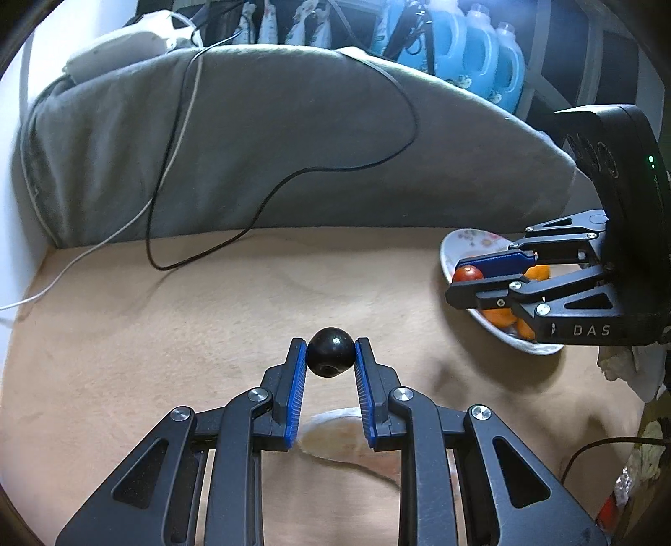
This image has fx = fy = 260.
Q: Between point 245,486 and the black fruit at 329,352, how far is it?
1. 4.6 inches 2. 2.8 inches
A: 2
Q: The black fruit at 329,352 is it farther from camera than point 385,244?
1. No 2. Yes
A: 1
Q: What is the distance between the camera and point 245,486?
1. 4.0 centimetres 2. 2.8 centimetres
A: 1
